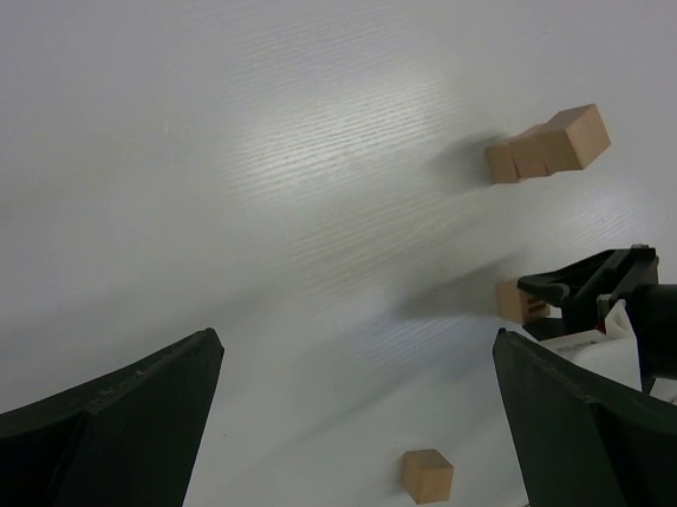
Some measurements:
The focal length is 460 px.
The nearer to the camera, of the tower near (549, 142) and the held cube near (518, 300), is the tower.
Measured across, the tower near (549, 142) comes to three centimetres.
